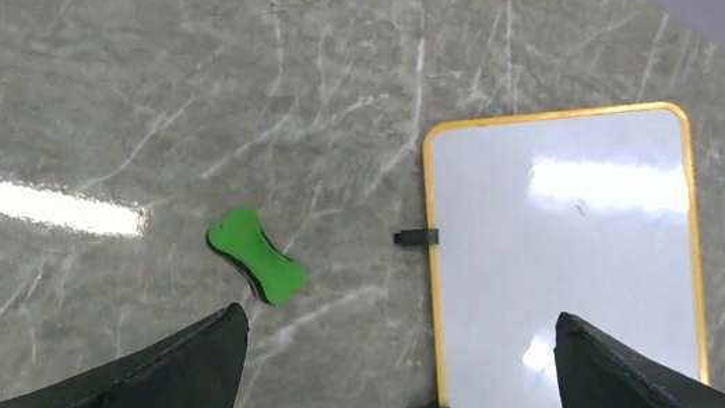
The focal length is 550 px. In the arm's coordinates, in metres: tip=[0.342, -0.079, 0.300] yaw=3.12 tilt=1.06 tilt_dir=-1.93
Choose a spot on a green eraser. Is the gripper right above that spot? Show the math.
Green eraser: pixel (235, 236)
Where the gripper would land: (210, 309)
Gap right in the image: about 0.012 m
Gap up in the image: about 0.051 m
Image right, in the arm's axes = (cos(yaw), sin(yaw)) = (cos(3.12), sin(3.12)) = (-1.000, 0.022)
Image up, in the arm's axes = (-sin(yaw), cos(yaw)) = (-0.022, -1.000)
Move = gap right * image right + gap up * image up = 0.012 * (-1.000, 0.022) + 0.051 * (-0.022, -1.000) = (-0.013, -0.051) m
Target = tip + move = (0.342, -0.079) + (-0.013, -0.051) = (0.329, -0.130) m
Distance to move = sqrt((-0.013)^2 + (-0.051)^2) = 0.053 m
Lined up (within 0.02 m)? 0.053 >= 0.02, so no
